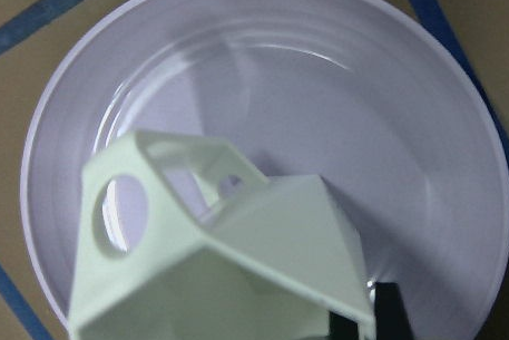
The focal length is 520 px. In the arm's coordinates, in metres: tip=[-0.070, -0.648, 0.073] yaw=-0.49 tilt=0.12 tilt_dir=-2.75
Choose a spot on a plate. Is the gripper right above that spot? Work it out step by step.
Plate: at (287, 62)
Going straight down, the gripper lands at: (369, 223)
Gap right in the picture ≈ -0.035 m
Gap up in the picture ≈ 0.071 m
Picture right, in the arm's axes = (cos(yaw), sin(yaw)) = (cos(-0.49), sin(-0.49)) = (0.882, -0.471)
Picture up, in the arm's axes = (-sin(yaw), cos(yaw)) = (0.471, 0.882)
Move = gap right × picture right + gap up × picture up = -0.035 × (0.882, -0.471) + 0.071 × (0.471, 0.882) = (0.003, 0.079) m
Goal = tip + move = (-0.070, -0.648) + (0.003, 0.079) = (-0.067, -0.569) m
Length of the move = √(0.003² + 0.079²) = 0.079 m
Lined up (within 0.02 m)? 0.079 ≥ 0.02, so no
